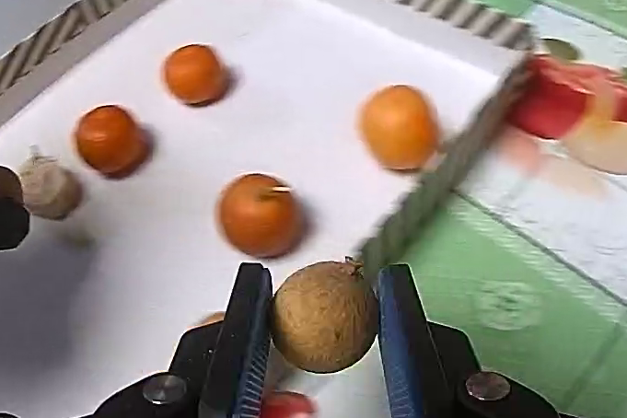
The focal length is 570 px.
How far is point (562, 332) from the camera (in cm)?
17.8
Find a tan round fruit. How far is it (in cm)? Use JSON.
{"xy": [322, 305], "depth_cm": 11.0}
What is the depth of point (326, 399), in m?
0.177
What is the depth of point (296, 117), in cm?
26.6
